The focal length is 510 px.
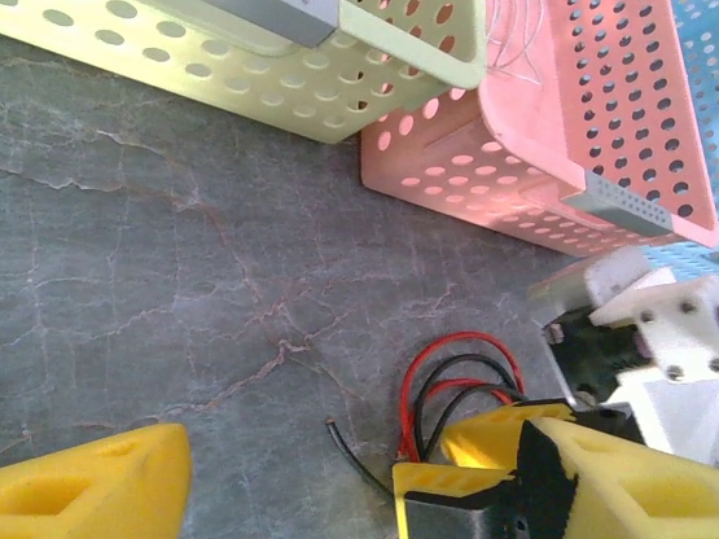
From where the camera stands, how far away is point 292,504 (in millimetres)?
190

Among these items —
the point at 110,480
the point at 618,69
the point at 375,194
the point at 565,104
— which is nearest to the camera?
the point at 110,480

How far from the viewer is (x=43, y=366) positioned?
0.492ft

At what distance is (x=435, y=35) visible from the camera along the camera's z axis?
19.5 centimetres

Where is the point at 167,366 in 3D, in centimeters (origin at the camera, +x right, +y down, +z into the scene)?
(-6.6, 3.3, 17.3)

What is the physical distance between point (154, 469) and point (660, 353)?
13.0 centimetres

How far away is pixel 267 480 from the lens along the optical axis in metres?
0.19

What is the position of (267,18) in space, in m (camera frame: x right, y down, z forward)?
(-0.025, -0.067, 0.133)

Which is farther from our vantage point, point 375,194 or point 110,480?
point 375,194

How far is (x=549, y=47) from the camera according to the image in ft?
1.30

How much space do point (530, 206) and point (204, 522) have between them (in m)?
0.20

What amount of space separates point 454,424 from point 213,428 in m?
0.11

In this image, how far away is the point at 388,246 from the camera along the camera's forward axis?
0.25 metres

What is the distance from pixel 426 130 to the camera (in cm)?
20.5

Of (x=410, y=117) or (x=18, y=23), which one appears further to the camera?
(x=410, y=117)

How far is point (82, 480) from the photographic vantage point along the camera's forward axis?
7.1 centimetres

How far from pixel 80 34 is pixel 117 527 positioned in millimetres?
150

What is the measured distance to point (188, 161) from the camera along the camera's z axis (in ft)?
0.63

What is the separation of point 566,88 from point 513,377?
0.23 metres

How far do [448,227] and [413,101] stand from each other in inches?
4.01

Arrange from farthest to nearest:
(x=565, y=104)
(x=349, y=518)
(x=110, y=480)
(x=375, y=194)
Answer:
(x=565, y=104) → (x=375, y=194) → (x=349, y=518) → (x=110, y=480)

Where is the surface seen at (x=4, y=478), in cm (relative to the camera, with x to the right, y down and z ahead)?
(-4.9, 2.9, 7.0)
